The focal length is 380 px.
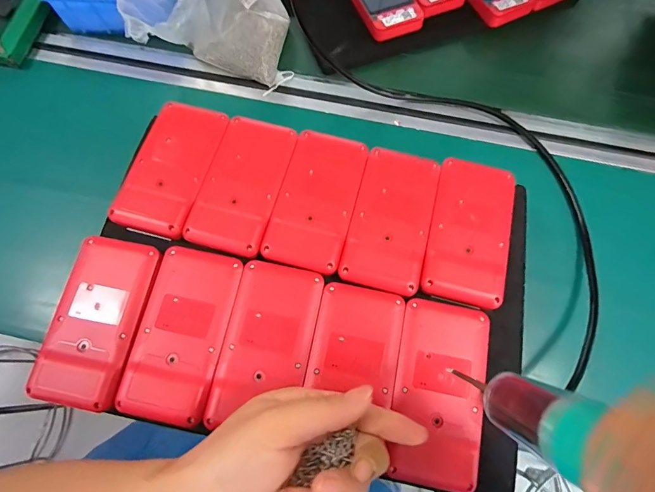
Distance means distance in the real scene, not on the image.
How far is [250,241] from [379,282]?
4.06 inches

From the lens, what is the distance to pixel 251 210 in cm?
30.3

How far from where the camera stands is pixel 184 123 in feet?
1.07

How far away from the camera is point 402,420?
0.21m

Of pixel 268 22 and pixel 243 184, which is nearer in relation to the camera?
pixel 243 184

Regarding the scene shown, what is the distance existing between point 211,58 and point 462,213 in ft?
1.08

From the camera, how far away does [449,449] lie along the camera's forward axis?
253 millimetres

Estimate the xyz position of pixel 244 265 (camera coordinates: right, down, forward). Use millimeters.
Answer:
(-63, 15, 290)

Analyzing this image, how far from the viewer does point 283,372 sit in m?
0.27

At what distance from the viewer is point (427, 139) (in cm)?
42.7

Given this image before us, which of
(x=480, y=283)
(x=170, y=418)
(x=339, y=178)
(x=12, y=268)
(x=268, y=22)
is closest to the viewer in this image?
(x=170, y=418)

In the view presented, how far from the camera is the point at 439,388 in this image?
0.862 feet

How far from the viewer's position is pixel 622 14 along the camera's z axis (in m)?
0.49

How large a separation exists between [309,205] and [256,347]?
11.6cm

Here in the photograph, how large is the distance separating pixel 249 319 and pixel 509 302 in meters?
0.20

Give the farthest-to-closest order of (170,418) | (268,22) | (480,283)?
(268,22) > (480,283) > (170,418)

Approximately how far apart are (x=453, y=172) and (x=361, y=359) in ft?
0.56

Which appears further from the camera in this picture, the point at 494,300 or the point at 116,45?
the point at 116,45

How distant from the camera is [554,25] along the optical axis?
0.49 meters

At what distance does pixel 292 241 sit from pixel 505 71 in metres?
0.38

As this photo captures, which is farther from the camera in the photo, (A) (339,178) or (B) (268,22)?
(B) (268,22)

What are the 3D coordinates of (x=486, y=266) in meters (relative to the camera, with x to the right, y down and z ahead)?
(0.121, 0.016, 0.290)

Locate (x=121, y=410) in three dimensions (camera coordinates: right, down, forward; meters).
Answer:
(-0.140, 0.112, 0.260)
